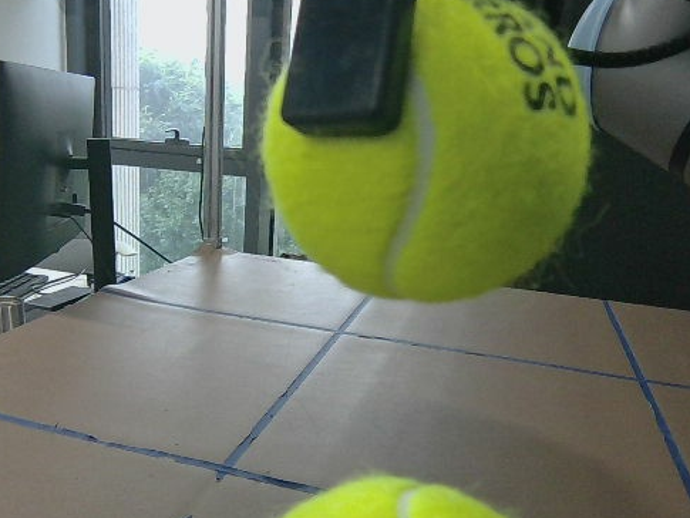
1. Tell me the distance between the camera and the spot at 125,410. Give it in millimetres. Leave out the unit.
666
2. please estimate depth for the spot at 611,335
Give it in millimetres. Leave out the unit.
1045
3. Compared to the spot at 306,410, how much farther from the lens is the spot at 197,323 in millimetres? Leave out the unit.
247
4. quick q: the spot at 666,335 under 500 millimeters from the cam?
No
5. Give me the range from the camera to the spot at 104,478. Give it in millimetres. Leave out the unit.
542
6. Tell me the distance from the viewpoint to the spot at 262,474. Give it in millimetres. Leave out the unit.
568
